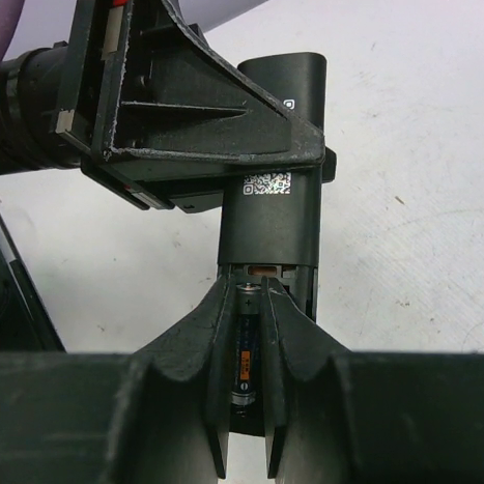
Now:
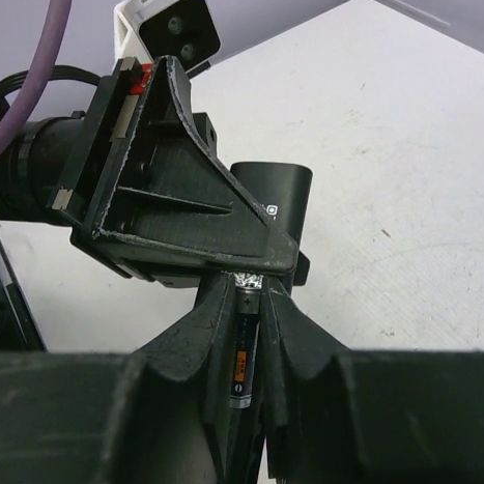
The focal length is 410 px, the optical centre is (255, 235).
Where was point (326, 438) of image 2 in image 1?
on the gripper
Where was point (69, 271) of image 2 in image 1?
[73, 245]
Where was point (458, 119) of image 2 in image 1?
[474, 79]
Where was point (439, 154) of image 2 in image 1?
[455, 117]
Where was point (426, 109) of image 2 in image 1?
[440, 68]
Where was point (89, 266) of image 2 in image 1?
[93, 241]
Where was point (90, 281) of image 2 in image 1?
[95, 255]
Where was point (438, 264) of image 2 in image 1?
[455, 231]
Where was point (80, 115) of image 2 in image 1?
moved
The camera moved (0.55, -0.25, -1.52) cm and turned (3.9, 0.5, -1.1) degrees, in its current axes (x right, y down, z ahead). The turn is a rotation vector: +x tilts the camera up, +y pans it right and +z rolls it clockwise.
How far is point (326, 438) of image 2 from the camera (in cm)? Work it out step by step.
Match in image 1: it moves with the camera, so can't triangulate
Depth ≈ 4.2 cm
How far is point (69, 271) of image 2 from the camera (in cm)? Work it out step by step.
Match in image 1: (73, 245)
Lens distortion: small
Corrected for the turn = (73, 245) rotated by (-3.9, -0.5, 1.1) degrees = (68, 270)
Shift in x = 68 - 69 = -1 px, too small to triangulate
Depth ≈ 43.8 cm
